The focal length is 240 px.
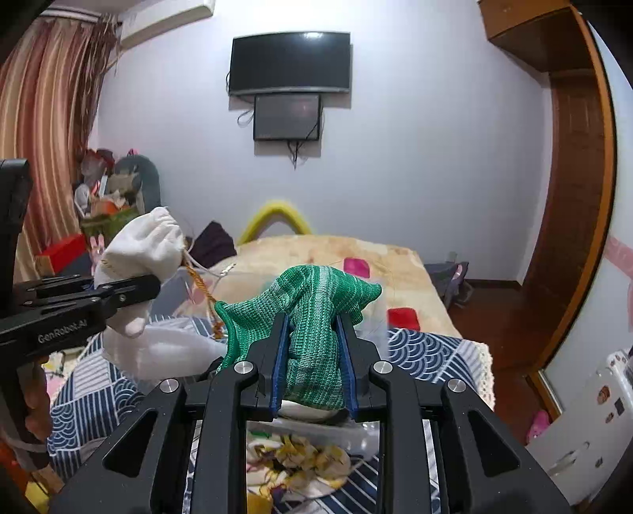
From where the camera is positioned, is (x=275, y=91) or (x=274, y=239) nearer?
(x=274, y=239)

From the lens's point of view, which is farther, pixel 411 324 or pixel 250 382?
pixel 411 324

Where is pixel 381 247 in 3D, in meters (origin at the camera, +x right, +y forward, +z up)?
(0.268, 0.876, 0.059)

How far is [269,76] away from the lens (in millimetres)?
1115

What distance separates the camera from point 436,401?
2.35 inches

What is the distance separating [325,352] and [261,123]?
1.47 m

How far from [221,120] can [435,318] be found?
5.143 feet

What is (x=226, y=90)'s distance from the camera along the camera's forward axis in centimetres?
120.8

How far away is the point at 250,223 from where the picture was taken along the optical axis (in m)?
1.58

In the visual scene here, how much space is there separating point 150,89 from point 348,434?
6.894 ft

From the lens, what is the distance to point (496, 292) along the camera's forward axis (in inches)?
64.04

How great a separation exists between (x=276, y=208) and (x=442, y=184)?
1.11m

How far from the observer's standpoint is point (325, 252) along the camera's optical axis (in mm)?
813

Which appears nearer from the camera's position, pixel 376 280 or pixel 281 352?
pixel 281 352

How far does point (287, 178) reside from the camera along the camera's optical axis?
145.8cm

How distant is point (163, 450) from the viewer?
0.04 metres

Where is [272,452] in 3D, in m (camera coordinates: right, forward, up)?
(-0.025, 0.128, -0.127)

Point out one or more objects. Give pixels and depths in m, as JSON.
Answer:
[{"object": "green knitted sock", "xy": [317, 312], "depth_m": 0.104}, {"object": "patterned cloth", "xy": [301, 459], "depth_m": 0.126}]
